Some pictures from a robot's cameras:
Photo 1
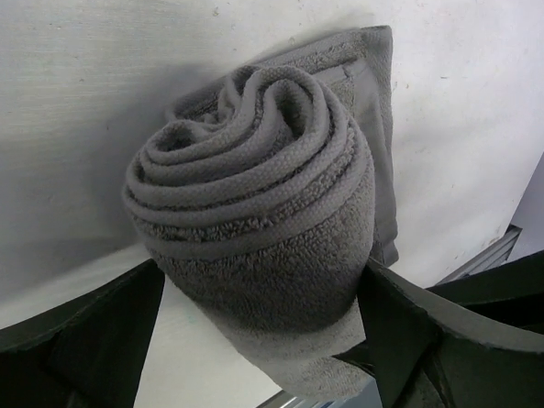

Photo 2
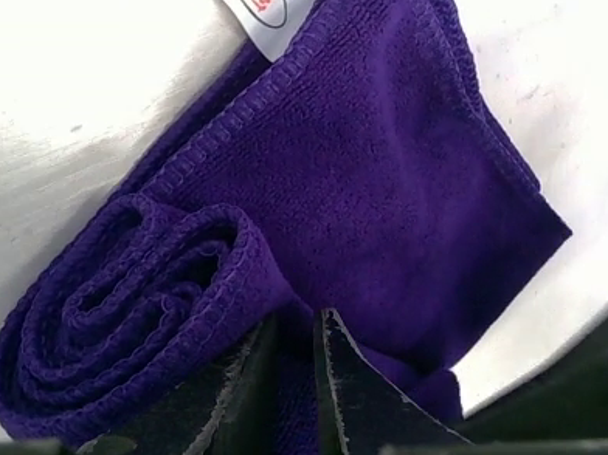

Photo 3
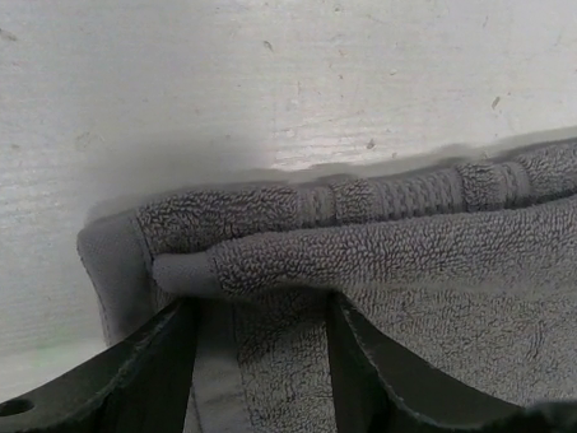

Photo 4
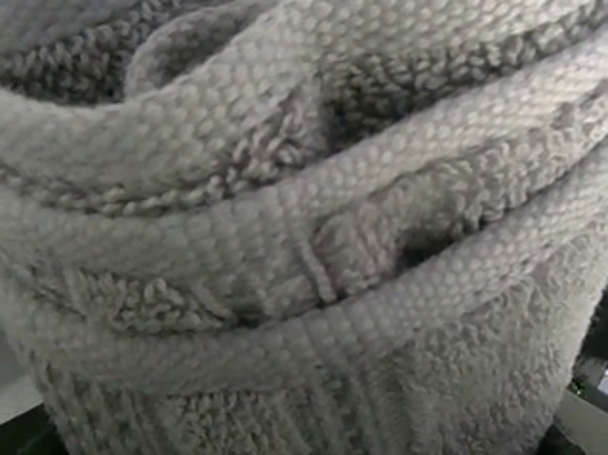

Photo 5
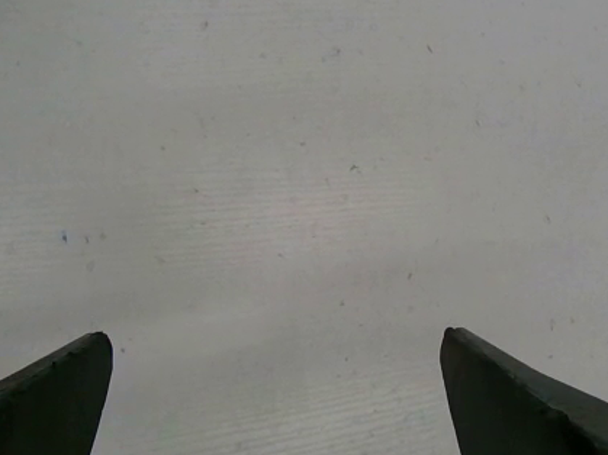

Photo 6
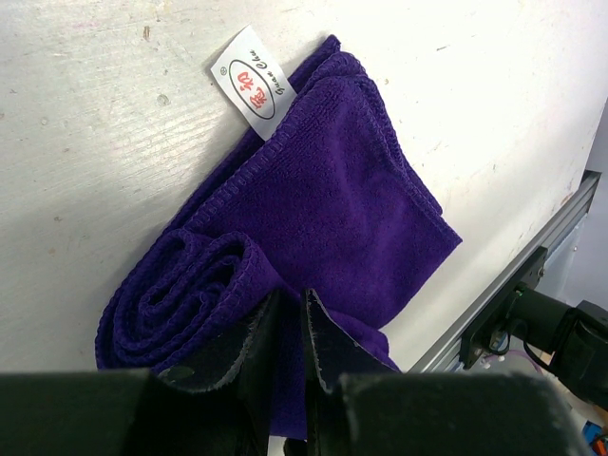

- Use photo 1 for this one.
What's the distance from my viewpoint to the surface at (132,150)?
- 14.3 cm
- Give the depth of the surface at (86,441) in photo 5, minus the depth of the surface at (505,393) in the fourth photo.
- 5.2 cm
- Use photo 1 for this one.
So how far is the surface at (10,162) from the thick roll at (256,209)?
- 8.8 cm
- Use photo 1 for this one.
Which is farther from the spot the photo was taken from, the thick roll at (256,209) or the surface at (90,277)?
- The surface at (90,277)
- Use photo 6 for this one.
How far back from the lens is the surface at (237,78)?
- 12.9 cm
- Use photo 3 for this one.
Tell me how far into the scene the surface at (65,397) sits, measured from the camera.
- 7.6 cm
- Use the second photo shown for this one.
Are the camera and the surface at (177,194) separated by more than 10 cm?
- Yep
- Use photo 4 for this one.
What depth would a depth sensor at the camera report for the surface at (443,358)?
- 7.0 cm
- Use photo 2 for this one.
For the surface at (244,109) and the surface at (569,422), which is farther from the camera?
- The surface at (569,422)
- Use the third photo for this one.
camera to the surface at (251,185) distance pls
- 14.8 cm
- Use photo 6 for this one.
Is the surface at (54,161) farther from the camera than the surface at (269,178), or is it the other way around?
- The surface at (269,178)
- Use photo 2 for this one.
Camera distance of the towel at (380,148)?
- 15.8 cm
